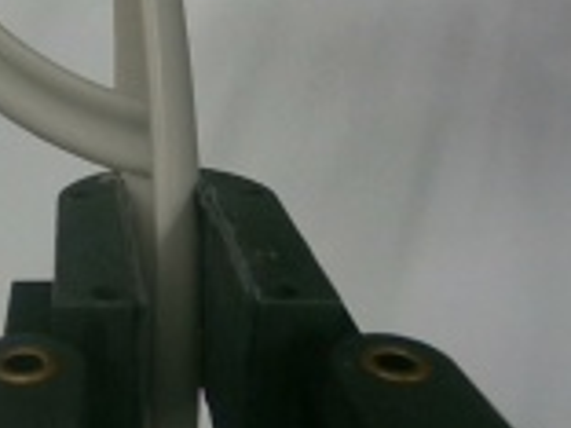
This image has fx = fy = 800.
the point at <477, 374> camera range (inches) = 12.8
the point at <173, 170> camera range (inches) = 3.5
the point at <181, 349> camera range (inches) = 3.6
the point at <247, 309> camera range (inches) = 3.0
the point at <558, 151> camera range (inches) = 15.2
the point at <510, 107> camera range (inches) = 15.4
